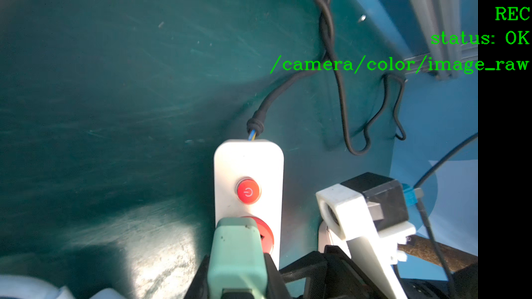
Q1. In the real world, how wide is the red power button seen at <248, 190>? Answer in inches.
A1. ~0.6in.

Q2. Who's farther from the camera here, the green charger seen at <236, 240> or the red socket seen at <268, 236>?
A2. The red socket.

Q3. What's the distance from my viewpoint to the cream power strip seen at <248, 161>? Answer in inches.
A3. ~4.2in.

